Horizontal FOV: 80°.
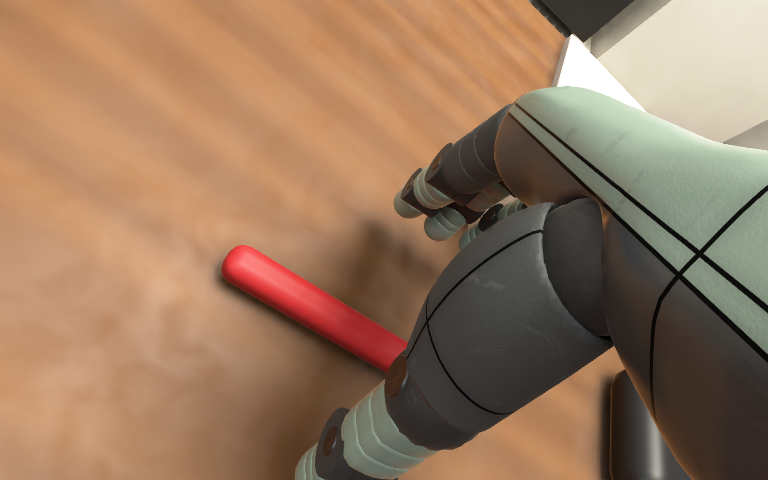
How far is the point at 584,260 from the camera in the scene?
0.085 m

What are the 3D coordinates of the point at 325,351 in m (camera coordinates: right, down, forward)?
(-0.028, 0.053, 0.220)

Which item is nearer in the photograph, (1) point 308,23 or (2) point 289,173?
(2) point 289,173

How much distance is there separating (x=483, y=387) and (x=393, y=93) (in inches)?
10.49

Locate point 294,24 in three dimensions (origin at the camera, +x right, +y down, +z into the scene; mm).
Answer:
(-59, -141, 301)

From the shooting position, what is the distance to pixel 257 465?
184 mm

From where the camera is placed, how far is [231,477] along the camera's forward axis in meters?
0.177

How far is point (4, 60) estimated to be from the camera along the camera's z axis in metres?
0.194

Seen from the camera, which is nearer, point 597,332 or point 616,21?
point 597,332

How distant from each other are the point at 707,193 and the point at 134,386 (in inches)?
7.34

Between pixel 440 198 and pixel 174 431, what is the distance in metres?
0.142

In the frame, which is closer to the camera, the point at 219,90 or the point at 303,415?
the point at 303,415

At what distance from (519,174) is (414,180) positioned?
9.8 centimetres

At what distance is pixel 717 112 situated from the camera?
1599 mm

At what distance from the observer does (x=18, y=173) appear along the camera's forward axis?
180mm

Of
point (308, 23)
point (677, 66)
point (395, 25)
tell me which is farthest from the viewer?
point (677, 66)

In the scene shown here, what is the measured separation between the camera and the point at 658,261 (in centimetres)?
7.0

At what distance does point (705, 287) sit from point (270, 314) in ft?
0.590

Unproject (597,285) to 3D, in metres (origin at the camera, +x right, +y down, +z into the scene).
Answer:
(0.039, 0.008, 0.084)

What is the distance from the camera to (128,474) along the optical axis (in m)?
0.161

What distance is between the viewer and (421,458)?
12.9 cm

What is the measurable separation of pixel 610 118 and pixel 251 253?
0.152 metres

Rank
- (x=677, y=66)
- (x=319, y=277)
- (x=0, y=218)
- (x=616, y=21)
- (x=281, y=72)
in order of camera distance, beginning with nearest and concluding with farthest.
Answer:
(x=0, y=218)
(x=319, y=277)
(x=281, y=72)
(x=677, y=66)
(x=616, y=21)
